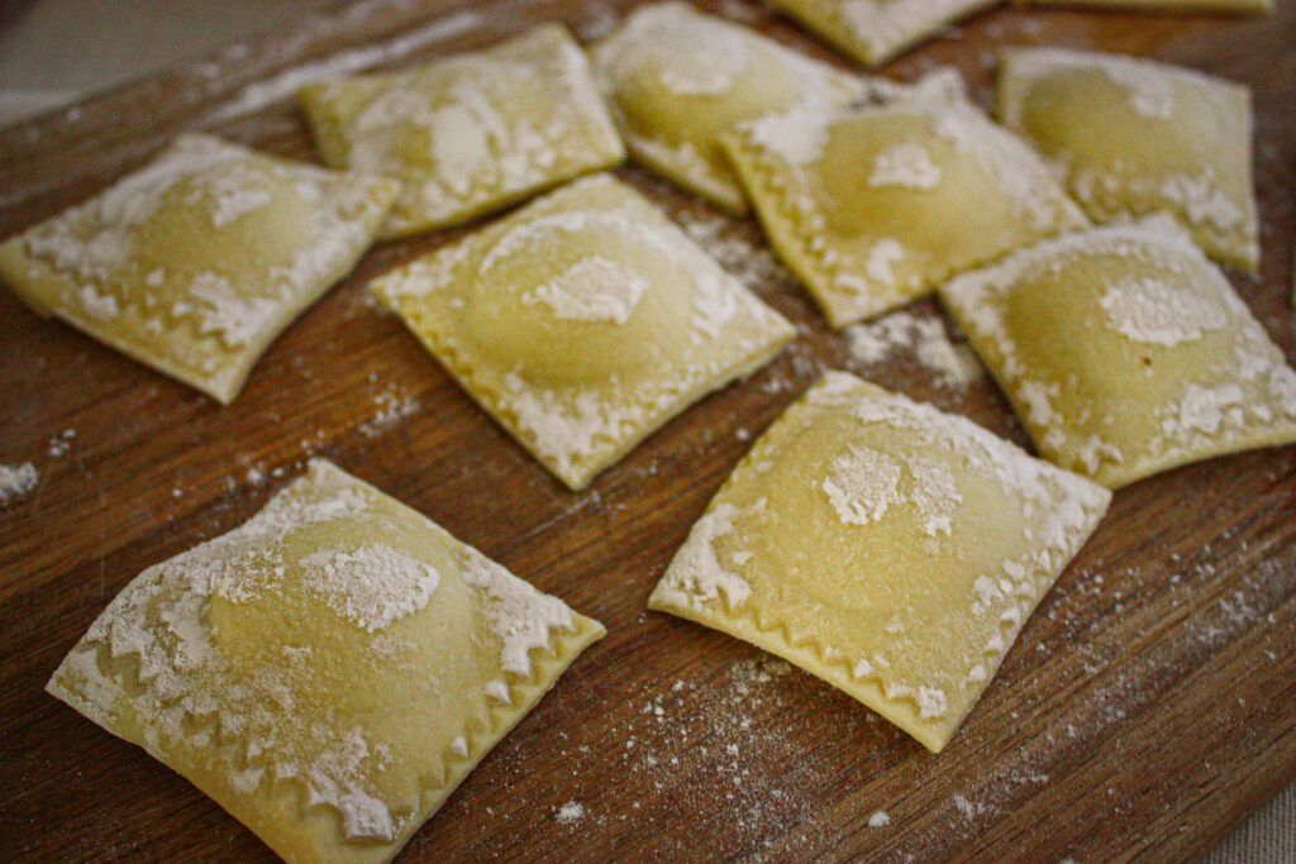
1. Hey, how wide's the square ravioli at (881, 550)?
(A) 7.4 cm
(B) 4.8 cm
(B)
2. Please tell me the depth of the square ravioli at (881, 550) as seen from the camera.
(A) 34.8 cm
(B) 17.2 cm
(B)
